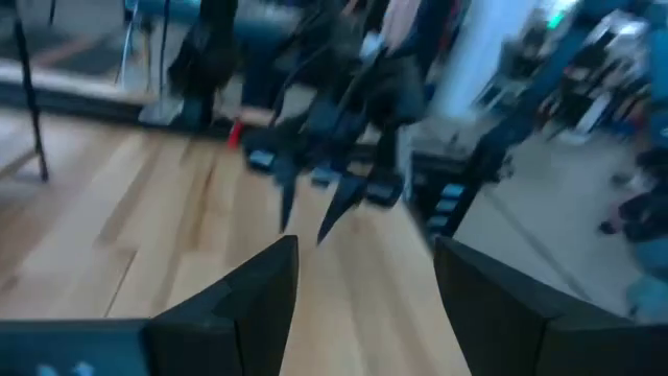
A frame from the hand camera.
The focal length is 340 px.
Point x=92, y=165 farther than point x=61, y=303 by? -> 187 mm
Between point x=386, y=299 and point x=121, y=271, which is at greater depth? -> Point x=386, y=299
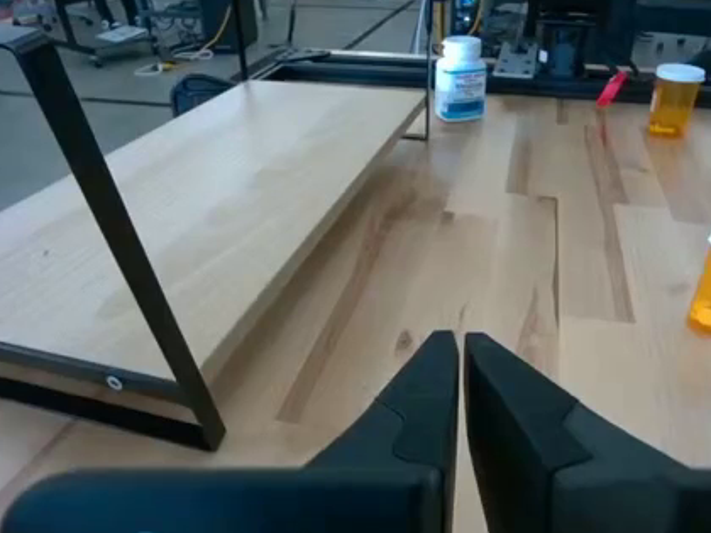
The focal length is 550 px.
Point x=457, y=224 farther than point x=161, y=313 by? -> 237 mm
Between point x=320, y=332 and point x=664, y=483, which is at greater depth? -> Point x=320, y=332
